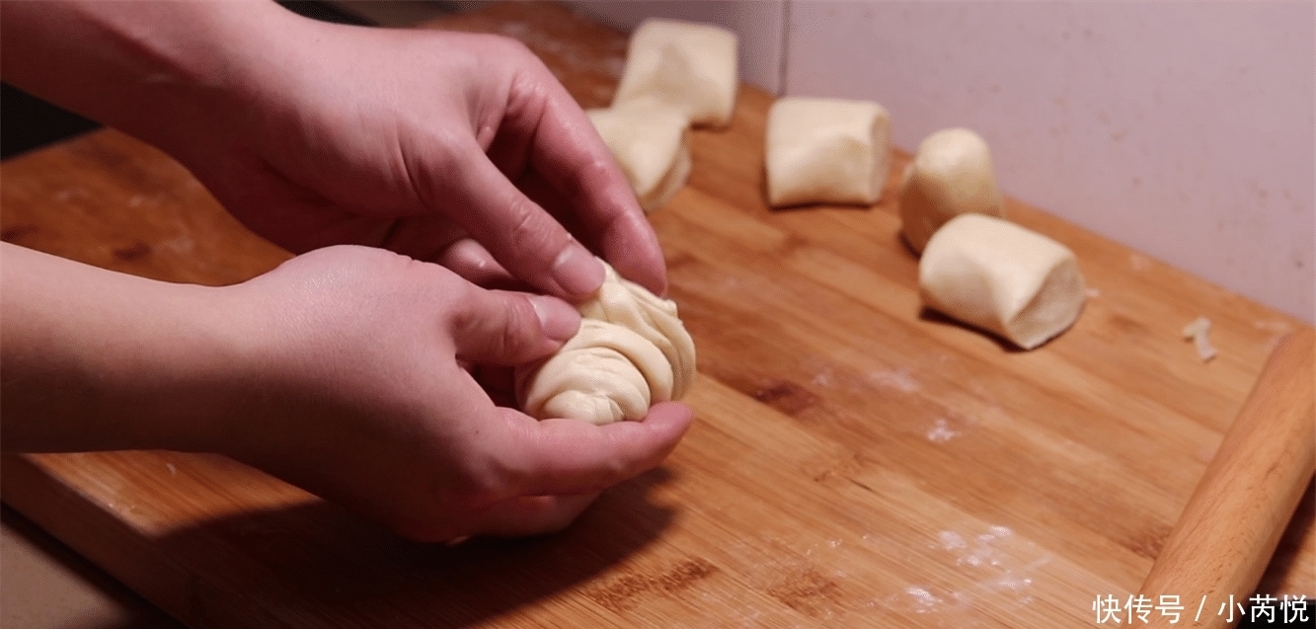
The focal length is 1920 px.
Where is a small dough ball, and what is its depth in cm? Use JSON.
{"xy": [612, 359], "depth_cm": 60.2}
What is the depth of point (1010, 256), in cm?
71.3
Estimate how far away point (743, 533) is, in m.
0.621
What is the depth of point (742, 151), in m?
0.824
